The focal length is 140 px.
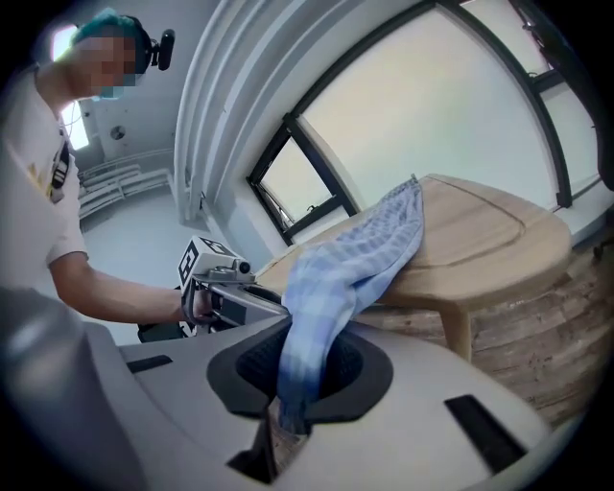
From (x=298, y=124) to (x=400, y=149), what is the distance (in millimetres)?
864

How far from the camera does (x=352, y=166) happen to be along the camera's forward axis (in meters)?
1.066

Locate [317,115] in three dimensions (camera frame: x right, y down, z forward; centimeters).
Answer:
(11.6, -109.0, 101.2)

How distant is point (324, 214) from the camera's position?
4.435 feet

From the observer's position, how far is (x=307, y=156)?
1.142 metres

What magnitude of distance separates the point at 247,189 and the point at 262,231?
0.588 m

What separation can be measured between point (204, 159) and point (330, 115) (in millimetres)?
1266

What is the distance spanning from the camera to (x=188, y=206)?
176.1 centimetres

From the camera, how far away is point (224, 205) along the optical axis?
6.163 ft

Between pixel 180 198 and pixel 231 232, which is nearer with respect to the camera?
pixel 180 198

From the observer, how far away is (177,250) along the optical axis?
5.870 ft

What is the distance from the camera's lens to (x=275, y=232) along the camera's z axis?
175.5 cm

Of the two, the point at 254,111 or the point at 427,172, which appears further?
the point at 254,111

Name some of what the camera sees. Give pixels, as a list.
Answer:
- fabric (356,259)

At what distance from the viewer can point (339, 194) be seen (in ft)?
3.704

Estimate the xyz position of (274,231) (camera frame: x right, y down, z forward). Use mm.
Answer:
(-350, -131, 1747)

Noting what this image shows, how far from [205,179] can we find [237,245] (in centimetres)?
103.3

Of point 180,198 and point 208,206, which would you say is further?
point 208,206
